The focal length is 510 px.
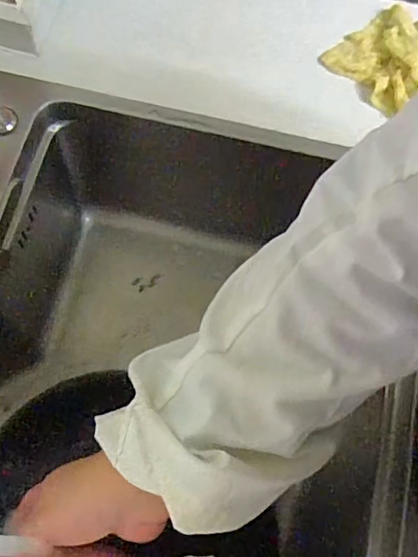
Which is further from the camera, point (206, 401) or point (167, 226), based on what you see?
point (167, 226)

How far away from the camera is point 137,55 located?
543 millimetres

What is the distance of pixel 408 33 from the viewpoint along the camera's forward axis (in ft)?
1.802

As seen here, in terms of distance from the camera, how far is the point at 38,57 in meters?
0.526

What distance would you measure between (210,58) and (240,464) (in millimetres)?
424

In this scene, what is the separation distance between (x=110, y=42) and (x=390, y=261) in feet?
1.415

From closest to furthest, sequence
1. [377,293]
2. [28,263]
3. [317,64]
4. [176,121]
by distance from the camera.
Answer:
[377,293], [176,121], [317,64], [28,263]

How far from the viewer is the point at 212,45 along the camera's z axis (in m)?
0.549

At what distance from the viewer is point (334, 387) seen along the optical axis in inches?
10.18

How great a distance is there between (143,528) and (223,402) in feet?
0.386

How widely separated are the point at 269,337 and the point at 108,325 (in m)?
0.410

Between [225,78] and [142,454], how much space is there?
1.306 feet

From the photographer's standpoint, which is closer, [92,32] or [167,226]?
[92,32]

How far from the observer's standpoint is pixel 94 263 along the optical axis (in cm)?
64.7

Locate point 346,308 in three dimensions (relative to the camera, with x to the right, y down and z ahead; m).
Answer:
(0.063, 0.015, 0.252)

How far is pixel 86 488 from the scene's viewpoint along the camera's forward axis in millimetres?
315

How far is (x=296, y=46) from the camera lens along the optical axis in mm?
561

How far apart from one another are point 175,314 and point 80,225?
16.6 cm

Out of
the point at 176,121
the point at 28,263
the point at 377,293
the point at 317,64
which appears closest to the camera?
the point at 377,293

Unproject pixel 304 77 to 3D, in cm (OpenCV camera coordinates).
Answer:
(9.3, -20.4, 54.8)

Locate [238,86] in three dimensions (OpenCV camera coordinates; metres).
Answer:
(0.026, -0.191, 0.532)

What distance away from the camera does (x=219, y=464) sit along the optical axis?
10.50 inches

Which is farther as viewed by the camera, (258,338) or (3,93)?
(3,93)
